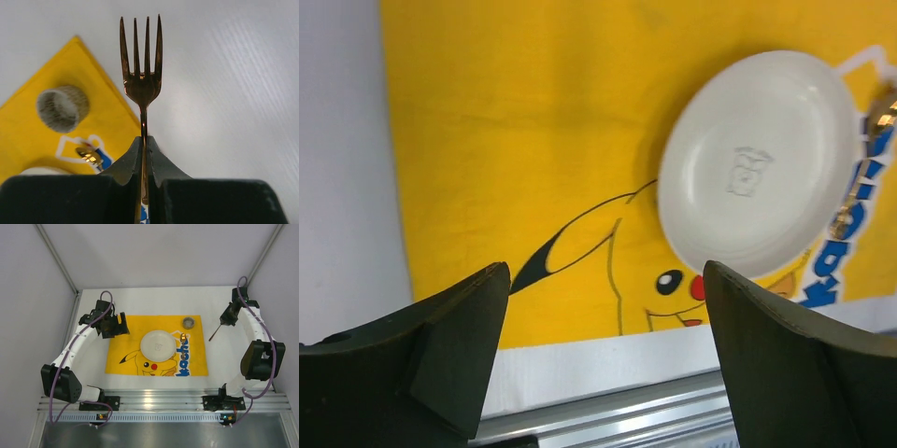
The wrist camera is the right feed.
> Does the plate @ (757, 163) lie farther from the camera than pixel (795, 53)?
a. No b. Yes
b. Yes
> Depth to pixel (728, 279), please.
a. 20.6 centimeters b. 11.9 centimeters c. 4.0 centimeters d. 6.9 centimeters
b. 11.9 centimeters
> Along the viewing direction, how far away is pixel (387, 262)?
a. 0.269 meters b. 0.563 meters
a. 0.269 meters
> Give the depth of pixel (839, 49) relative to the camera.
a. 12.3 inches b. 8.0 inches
a. 12.3 inches
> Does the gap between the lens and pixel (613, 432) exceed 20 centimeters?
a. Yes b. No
a. Yes
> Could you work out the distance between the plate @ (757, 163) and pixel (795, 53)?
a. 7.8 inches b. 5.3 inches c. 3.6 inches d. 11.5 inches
c. 3.6 inches
